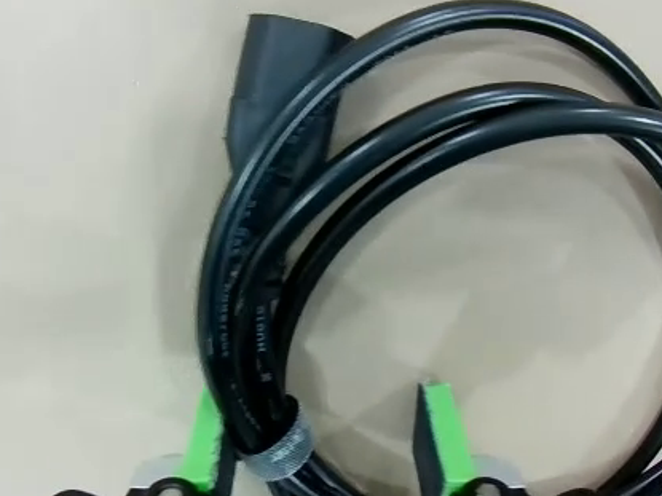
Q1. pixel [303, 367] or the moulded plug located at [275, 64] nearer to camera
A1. moulded plug located at [275, 64]

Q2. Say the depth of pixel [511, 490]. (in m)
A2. 0.108

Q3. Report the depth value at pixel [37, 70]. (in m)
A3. 0.127

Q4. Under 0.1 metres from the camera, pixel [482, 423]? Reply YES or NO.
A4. NO

